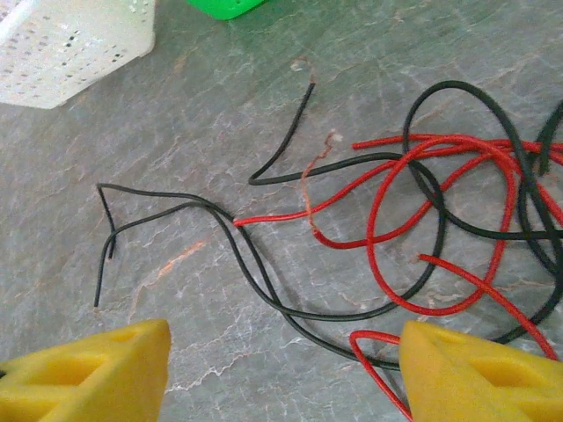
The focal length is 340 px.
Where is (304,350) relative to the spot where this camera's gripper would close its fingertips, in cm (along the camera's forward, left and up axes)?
(9.6, -1.1, -4.3)

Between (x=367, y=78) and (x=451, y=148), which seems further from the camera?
(x=367, y=78)

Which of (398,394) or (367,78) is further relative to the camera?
(367,78)

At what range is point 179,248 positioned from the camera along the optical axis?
0.846 ft

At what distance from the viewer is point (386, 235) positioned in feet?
0.549

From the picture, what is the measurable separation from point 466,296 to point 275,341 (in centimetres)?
10.6

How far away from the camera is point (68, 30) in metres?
0.271

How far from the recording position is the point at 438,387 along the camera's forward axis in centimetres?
7.2

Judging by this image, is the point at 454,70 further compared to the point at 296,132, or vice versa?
the point at 296,132

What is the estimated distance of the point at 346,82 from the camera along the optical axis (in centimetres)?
21.1

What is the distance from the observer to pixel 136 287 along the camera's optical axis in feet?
0.900

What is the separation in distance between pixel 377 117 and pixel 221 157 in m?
0.117

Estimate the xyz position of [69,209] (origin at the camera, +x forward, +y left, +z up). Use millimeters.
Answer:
(355, 224, -2)

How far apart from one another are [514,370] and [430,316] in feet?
0.309

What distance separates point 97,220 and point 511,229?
0.328 metres

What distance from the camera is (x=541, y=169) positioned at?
0.479 feet

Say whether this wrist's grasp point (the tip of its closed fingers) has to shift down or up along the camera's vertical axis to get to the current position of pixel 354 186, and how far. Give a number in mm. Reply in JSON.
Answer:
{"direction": "up", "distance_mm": 47}

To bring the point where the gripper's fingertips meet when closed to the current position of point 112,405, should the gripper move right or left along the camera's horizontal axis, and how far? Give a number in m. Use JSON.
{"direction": "left", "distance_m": 0.033}

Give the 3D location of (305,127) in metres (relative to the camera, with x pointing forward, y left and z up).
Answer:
(0.219, -0.013, 0.052)

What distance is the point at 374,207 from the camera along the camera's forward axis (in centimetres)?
15.3

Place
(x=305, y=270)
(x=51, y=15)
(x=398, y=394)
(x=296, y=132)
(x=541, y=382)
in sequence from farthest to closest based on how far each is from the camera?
(x=51, y=15), (x=296, y=132), (x=305, y=270), (x=398, y=394), (x=541, y=382)

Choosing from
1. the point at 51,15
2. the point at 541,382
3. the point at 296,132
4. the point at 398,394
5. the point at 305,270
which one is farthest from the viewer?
the point at 51,15

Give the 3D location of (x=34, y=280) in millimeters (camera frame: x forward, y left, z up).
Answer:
(364, 268, -77)

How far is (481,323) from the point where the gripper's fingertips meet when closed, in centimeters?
10.3

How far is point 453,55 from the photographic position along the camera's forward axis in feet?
0.589

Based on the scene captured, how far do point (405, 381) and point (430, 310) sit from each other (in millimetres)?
70

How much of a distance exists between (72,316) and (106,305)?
0.172 feet
